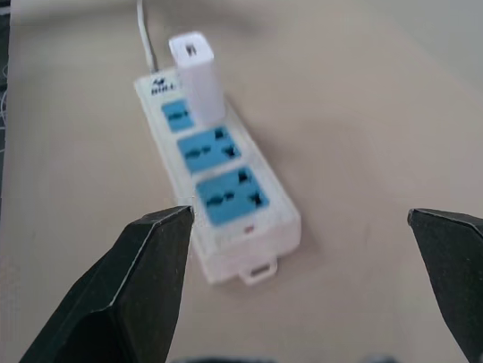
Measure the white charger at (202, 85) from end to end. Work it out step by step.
Physical size ≈ 5.6 cm
Opposite edges: (186, 33), (213, 122)
Size in pixels = √((213 − 186)² + (122 − 33)²) = 93 px
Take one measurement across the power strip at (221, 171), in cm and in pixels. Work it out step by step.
Physical size ≈ 5.5 cm
Opposite edges: (173, 190), (262, 156)
Size in pixels = √((262 − 173)² + (190 − 156)²) = 95 px
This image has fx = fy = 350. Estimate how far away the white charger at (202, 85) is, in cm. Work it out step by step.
Depth = focal length × physical size ÷ size in pixels = 350 × 5.6 ÷ 93 = 21.1 cm
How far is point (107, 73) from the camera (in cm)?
31.2
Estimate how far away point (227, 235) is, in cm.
17.6
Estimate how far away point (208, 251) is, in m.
0.17
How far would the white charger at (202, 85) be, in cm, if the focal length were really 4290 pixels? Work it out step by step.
Depth = focal length × physical size ÷ size in pixels = 4290 × 5.6 ÷ 93 = 258.3 cm
